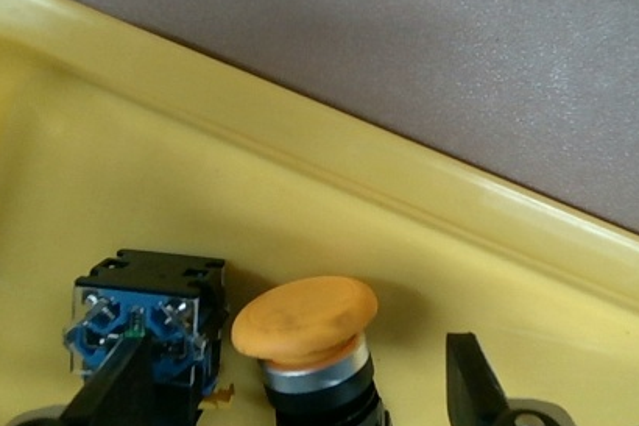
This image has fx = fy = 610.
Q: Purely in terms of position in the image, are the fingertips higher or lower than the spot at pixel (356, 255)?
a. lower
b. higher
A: a.
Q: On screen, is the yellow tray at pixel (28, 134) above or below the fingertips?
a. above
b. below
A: a.
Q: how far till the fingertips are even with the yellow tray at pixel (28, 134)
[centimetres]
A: 2.0 centimetres
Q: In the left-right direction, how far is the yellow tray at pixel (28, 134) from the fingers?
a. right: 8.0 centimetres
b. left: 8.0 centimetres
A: b.
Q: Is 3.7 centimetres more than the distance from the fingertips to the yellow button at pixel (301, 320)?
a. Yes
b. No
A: a.
